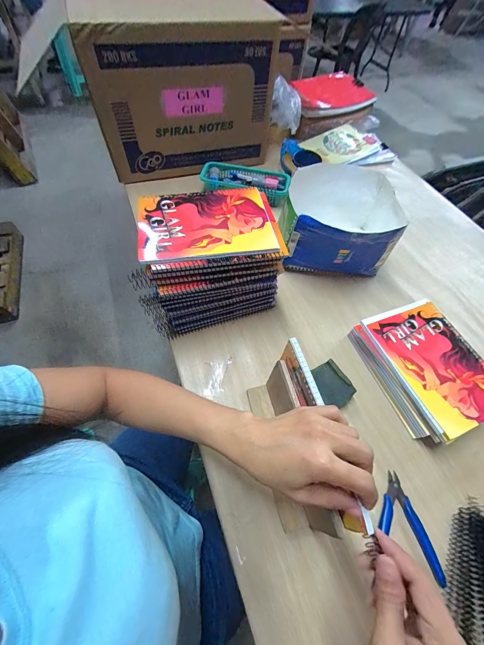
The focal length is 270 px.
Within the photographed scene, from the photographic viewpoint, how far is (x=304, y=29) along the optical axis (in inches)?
43.65

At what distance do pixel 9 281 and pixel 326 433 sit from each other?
6.770 feet

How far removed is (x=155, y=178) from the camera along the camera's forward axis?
751 mm

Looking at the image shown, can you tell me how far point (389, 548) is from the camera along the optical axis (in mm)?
220

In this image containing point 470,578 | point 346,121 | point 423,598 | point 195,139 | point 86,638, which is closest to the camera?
point 86,638

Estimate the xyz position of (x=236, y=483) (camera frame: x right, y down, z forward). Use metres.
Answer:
(-0.008, 0.227, 0.378)

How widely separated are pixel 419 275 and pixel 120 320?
1.52 metres

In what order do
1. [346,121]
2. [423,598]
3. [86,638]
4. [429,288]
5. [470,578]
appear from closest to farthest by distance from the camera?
[86,638] → [423,598] → [470,578] → [429,288] → [346,121]

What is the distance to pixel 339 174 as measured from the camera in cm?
58.3

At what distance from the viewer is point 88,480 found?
0.22m

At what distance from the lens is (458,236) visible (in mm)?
711

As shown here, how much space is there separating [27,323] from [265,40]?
1714 mm

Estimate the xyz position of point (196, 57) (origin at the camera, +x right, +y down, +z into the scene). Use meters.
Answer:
(-0.094, -0.550, 0.554)

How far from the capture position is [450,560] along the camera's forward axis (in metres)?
0.35

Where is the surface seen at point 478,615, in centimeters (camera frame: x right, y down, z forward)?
(28.0, 34.8, 31.7)

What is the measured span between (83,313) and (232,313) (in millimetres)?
1447

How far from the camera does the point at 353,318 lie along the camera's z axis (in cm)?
55.5

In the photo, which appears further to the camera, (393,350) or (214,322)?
(214,322)

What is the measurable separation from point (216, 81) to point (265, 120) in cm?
18.2

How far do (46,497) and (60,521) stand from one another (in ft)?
0.06

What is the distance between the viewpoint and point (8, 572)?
15.5cm

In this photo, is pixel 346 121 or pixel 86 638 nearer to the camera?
pixel 86 638

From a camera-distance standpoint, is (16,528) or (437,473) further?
(437,473)
